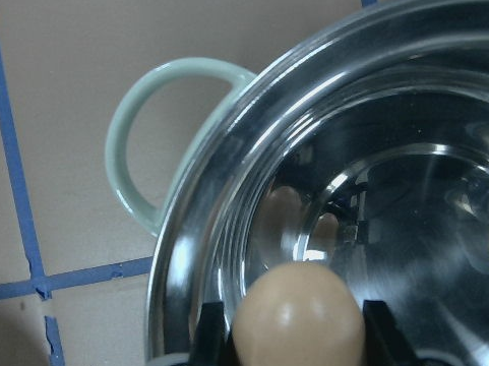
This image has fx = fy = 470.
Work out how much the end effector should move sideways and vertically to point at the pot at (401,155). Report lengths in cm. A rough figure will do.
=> right 6 cm, up 5 cm
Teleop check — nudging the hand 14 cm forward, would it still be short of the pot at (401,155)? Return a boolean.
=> false
